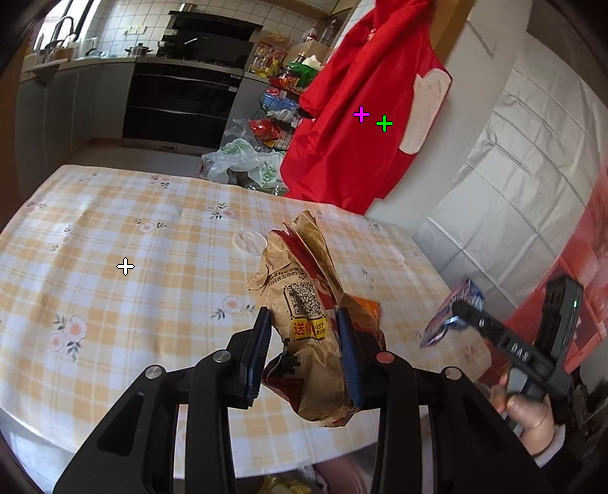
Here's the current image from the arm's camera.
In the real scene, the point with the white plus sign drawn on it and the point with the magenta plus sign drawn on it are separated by 0.61 metres, point to point.
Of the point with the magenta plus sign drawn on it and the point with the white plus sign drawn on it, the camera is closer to the point with the white plus sign drawn on it.
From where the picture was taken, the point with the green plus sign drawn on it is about 0.52 metres away.
